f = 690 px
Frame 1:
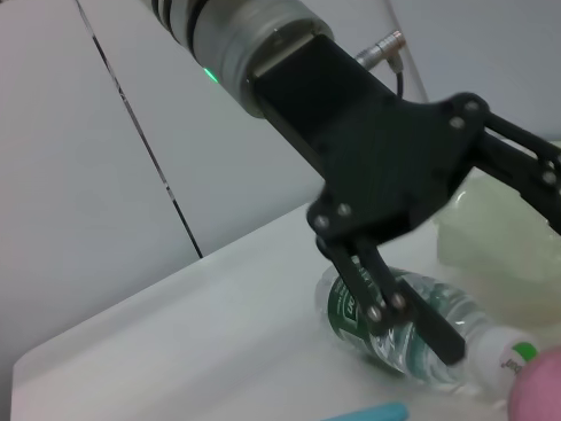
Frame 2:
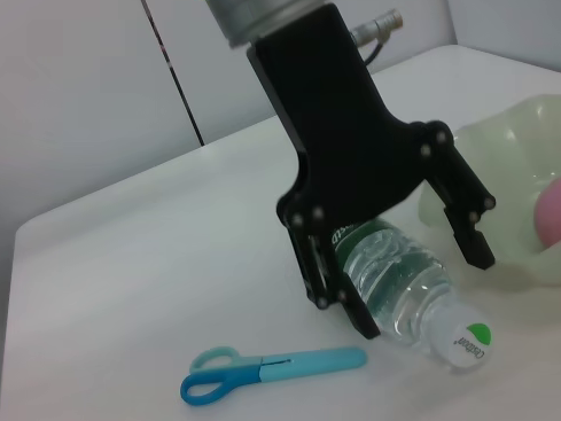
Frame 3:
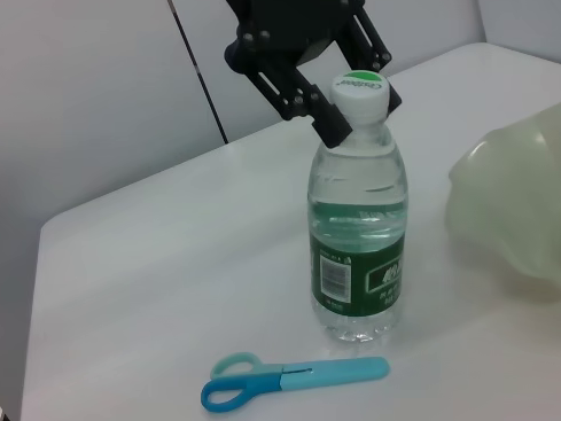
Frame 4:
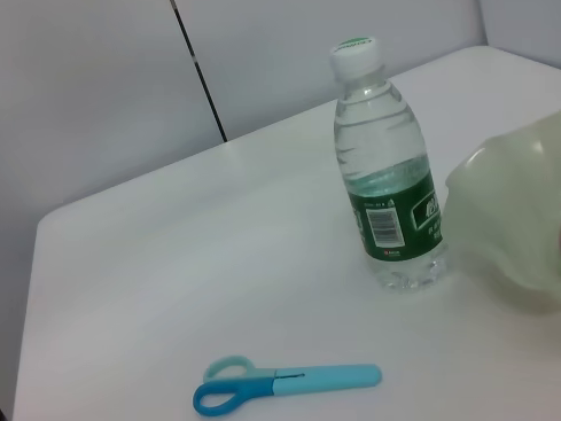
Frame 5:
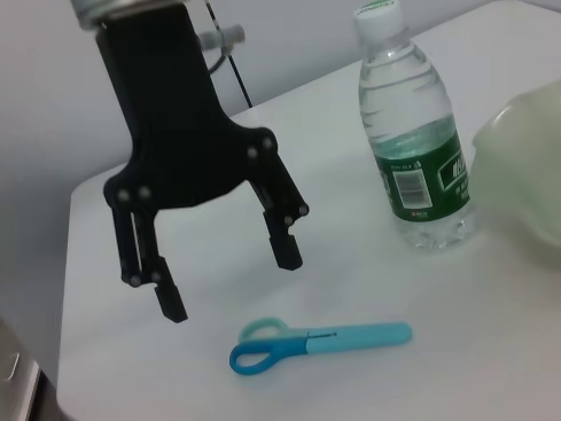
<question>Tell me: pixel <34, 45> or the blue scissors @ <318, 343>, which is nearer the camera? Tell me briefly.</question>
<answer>It looks like the blue scissors @ <318, 343> is nearer.</answer>
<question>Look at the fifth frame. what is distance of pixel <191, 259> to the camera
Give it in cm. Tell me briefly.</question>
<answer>Estimated at 61.2 centimetres.</answer>
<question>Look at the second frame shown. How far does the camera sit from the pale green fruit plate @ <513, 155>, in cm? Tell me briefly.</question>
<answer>It's about 53.9 centimetres away.</answer>
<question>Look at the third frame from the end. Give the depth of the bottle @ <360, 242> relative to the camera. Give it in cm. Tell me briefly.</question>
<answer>40.2 centimetres from the camera.</answer>
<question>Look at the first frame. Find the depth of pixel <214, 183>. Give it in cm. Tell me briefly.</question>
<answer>Somewhere near 87.2 centimetres.</answer>
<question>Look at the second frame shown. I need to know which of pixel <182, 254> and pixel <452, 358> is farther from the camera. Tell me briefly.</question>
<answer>Looks like pixel <182, 254>.</answer>
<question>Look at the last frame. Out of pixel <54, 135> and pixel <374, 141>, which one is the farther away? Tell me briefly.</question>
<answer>Pixel <54, 135>, I'd say.</answer>
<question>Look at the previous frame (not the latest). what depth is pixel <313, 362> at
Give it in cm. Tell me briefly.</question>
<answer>46.3 centimetres from the camera.</answer>
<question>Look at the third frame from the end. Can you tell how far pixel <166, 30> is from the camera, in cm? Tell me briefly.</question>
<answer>Depth: 80.8 centimetres.</answer>
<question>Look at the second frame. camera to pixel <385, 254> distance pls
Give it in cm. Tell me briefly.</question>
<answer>I'd estimate 43.5 centimetres.</answer>
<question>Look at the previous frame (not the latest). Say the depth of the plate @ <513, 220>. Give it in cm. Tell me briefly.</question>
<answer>I'd estimate 50.7 centimetres.</answer>
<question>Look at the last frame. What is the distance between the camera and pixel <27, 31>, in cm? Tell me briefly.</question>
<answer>76.8 centimetres or so.</answer>
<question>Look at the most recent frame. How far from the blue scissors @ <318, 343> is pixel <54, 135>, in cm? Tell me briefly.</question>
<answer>My estimate is 50.1 centimetres.</answer>
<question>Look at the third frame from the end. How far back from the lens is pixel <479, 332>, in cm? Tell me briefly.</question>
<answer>It's 43.6 centimetres away.</answer>
